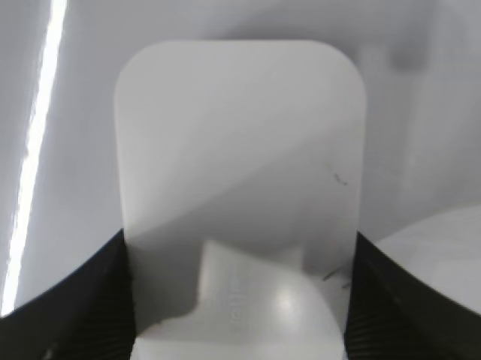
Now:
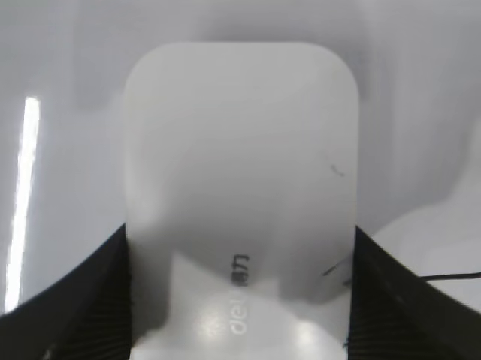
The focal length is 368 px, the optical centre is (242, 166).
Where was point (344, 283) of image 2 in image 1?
moved
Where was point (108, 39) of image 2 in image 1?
out of view
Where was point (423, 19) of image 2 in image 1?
out of view
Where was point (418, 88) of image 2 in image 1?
out of view
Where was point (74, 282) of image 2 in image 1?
on the gripper
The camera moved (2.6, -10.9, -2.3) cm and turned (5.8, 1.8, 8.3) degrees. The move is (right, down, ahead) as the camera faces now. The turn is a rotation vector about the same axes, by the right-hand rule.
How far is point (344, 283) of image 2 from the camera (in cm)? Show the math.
Same point in image 1: it moved, so can't triangulate
Depth ≈ 9.9 cm
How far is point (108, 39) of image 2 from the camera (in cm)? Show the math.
Same point in image 1: out of view, so can't triangulate
Depth ≈ 13.0 cm
